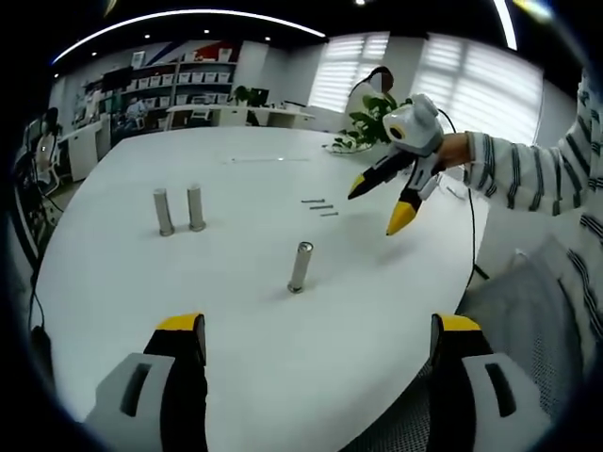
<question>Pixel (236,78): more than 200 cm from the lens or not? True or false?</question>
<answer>True</answer>
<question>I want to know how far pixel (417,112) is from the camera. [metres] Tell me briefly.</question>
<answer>Seen from the camera, pixel (417,112) lies at a depth of 0.200 m.</answer>
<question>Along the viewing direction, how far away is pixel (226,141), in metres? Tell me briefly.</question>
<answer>The z-distance from the camera to pixel (226,141) is 0.637 m.</answer>
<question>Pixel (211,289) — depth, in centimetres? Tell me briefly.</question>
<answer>Seen from the camera, pixel (211,289) lies at a depth of 18.4 cm.</answer>
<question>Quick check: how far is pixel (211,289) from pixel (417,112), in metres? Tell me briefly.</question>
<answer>Between pixel (211,289) and pixel (417,112), the distance is 0.325 m.</answer>
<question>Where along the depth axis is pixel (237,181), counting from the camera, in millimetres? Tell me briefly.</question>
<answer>Relative to the camera, pixel (237,181) sits at a depth of 392 mm.</answer>
